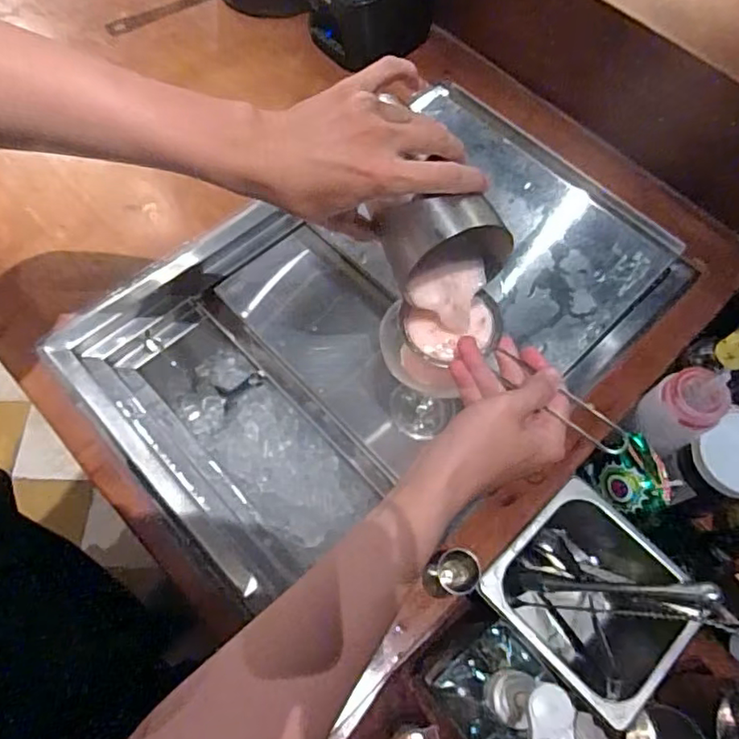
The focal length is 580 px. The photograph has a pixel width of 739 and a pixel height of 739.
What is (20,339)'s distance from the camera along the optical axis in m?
0.624

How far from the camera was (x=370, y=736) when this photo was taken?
1.967ft

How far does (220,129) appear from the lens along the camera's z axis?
1.204 ft

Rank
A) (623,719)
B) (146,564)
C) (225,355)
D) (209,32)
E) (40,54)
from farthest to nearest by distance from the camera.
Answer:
(146,564), (209,32), (225,355), (623,719), (40,54)

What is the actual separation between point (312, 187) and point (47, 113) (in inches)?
6.24

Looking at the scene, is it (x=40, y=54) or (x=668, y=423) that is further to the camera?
(x=668, y=423)

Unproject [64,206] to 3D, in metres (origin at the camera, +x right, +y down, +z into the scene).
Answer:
(-0.369, -0.198, 0.705)

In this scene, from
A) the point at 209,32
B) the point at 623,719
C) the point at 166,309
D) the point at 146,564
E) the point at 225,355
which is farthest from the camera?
the point at 146,564

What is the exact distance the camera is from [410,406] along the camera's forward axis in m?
0.626

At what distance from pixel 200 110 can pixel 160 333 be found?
35.8cm

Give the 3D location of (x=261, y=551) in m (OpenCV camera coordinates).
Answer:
(-0.106, 0.178, 0.570)

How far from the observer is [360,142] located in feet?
1.209

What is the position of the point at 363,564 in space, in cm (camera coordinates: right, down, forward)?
(-0.4, 11.8, 35.2)

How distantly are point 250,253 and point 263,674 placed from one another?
50.2 cm

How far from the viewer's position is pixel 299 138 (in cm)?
37.3

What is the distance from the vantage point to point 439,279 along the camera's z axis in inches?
17.73

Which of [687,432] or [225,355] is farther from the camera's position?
[225,355]

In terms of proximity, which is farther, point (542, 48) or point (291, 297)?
point (542, 48)

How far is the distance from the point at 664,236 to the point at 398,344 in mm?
415

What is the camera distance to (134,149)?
0.362 metres

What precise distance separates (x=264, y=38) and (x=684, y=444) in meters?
0.801

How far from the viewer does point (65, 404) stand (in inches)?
23.63

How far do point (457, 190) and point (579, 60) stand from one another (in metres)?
0.499
